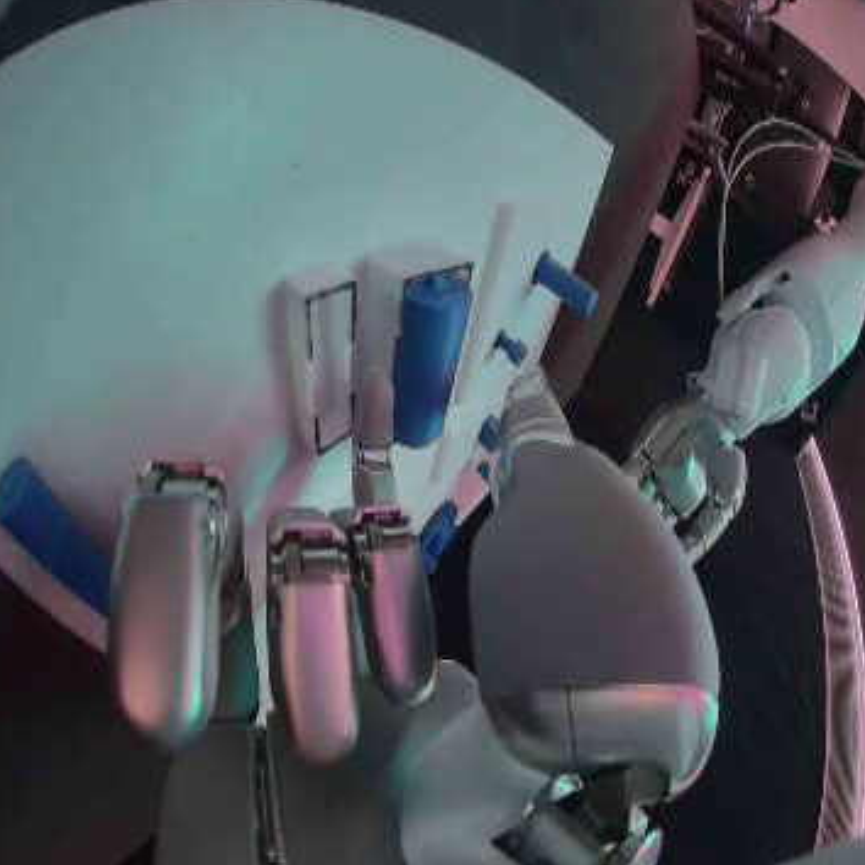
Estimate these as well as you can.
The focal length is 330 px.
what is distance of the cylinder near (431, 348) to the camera 11 cm
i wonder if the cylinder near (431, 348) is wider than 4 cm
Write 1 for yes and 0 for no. 0
